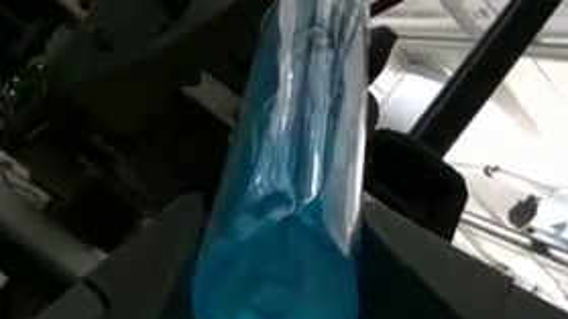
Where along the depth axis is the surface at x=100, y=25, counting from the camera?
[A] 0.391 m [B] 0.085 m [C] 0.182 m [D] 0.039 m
[C]
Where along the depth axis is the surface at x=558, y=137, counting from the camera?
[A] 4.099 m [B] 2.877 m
[A]
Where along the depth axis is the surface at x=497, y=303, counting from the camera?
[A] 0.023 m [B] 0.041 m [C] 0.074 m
[C]
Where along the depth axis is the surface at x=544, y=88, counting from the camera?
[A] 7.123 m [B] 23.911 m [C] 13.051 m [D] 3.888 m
[D]
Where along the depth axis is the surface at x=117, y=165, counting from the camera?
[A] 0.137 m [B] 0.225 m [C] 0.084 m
[B]
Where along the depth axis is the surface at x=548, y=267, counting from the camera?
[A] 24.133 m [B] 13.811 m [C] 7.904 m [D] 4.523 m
[D]
